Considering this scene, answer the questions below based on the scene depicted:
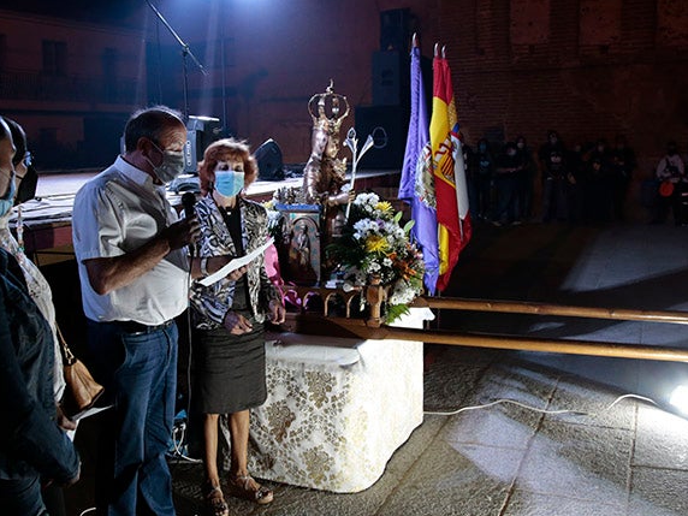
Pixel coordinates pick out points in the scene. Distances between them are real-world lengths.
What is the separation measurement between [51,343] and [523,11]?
725 inches

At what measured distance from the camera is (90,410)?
2388 millimetres

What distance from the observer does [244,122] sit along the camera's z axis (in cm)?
2543

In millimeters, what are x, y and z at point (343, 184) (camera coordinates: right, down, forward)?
(-11, -519, 5211)

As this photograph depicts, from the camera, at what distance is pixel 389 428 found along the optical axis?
15.0 ft

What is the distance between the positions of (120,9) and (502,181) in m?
22.2

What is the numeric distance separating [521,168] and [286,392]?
13.9 m

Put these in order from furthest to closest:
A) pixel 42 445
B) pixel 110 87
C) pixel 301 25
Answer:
pixel 110 87 → pixel 301 25 → pixel 42 445

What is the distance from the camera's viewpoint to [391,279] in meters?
4.74

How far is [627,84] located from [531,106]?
2.16 m

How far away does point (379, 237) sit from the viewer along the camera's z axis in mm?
4769

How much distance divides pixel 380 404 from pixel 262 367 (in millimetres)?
842

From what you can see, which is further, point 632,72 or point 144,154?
point 632,72

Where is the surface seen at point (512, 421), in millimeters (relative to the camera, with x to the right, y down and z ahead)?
(1180, 1154, 5350)

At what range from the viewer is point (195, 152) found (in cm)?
950

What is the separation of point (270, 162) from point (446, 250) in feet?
14.0

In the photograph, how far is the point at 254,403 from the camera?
12.6ft

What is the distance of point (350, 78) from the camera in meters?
23.3

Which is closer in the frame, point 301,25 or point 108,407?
point 108,407

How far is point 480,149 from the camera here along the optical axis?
1750cm

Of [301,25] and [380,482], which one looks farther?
[301,25]

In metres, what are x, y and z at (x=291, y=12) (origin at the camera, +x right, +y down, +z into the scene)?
(-1.72, -8.01, 23.77)

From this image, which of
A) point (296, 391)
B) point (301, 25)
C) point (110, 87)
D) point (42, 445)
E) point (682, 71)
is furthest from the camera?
point (110, 87)
